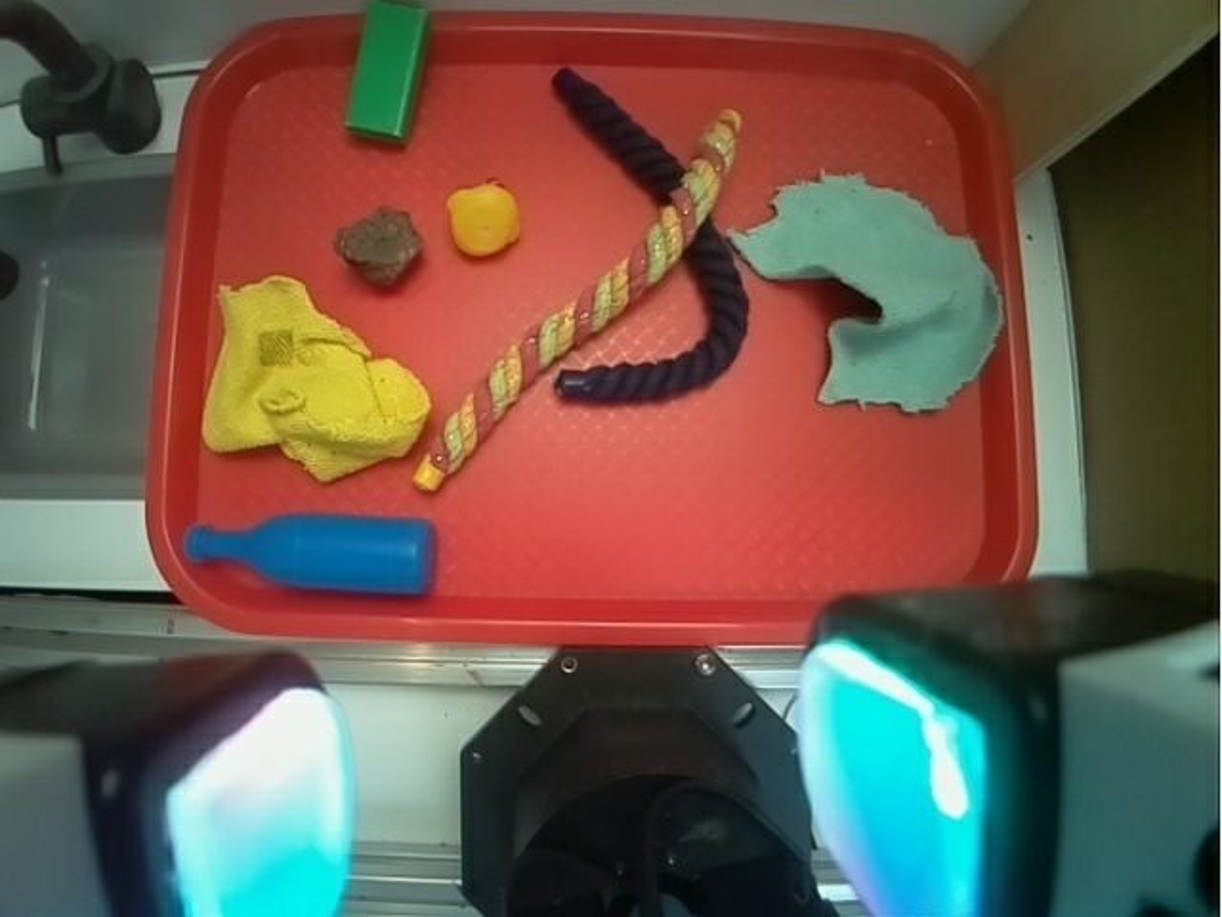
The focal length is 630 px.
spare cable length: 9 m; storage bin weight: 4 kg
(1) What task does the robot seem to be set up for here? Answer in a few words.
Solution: Picking up objects from a tray
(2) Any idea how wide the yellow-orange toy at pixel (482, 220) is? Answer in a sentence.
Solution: It measures about 31mm.
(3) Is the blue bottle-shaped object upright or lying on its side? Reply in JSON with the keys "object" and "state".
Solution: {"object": "blue bottle-shaped object", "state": "lying on its side"}
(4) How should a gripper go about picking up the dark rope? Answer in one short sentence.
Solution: Lift the multicoloured twisted piece off it first, then grip the dark rope gently near its bend.
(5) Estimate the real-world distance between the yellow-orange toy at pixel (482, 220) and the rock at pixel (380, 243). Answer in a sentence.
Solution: The distance is about 46mm.
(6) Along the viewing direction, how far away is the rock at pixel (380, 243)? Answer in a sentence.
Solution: The camera is 274mm from the rock at pixel (380, 243).
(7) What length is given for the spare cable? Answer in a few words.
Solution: 9 m
